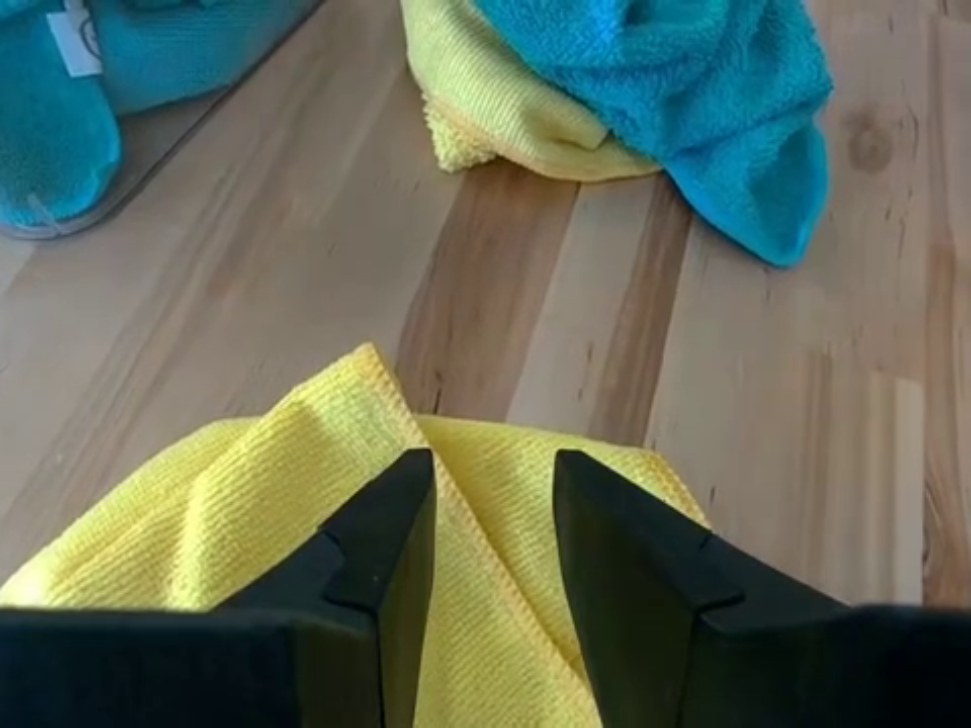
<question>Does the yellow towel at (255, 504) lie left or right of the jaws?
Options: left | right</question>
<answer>left</answer>
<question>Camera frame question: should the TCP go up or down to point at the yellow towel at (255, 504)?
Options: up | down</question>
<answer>down</answer>
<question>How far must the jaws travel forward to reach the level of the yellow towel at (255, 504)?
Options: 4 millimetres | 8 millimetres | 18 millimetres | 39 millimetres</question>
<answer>39 millimetres</answer>
